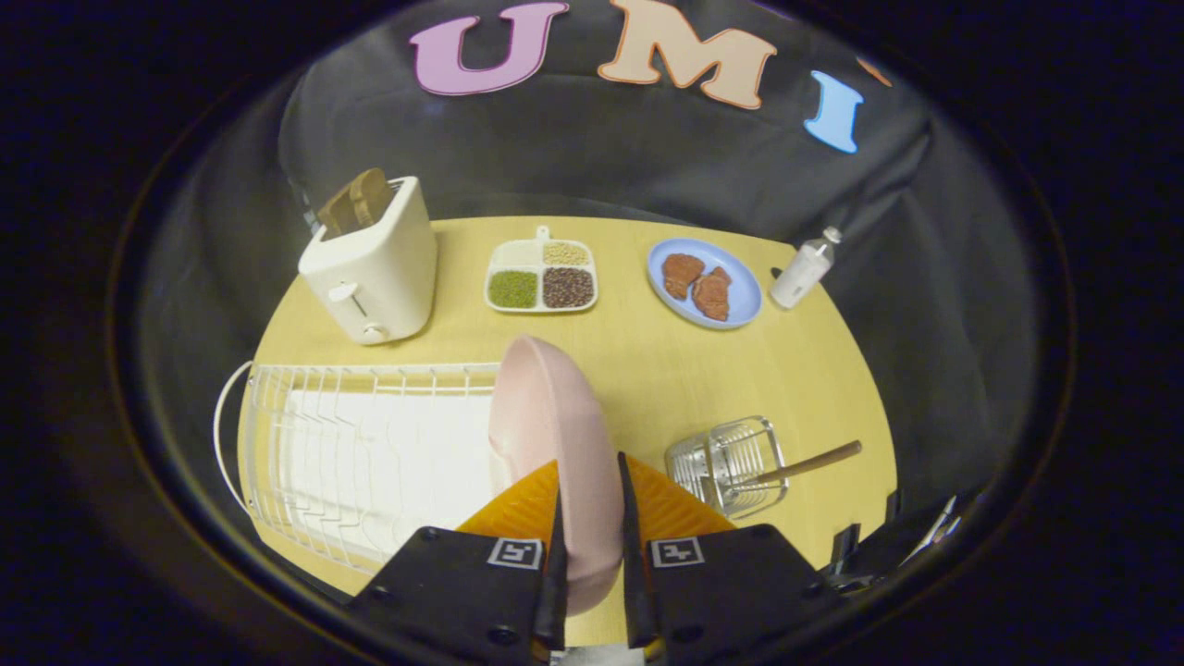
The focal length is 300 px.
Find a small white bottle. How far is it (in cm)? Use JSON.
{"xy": [811, 262], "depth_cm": 37.4}
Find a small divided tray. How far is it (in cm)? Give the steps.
Position in the image: (540, 265)
Endpoints: (487, 269), (595, 269)
Size in pixels = 595 - 487 = 108 px
Actual size ~ 16.1 cm
Distance = focal length * actual size / size in pixels = 300 * 16.1 / 108 = 44.7 cm
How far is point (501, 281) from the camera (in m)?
0.408
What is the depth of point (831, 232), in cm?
33.2
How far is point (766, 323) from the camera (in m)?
0.448
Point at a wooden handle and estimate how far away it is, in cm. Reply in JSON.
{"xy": [783, 473], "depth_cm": 20.0}
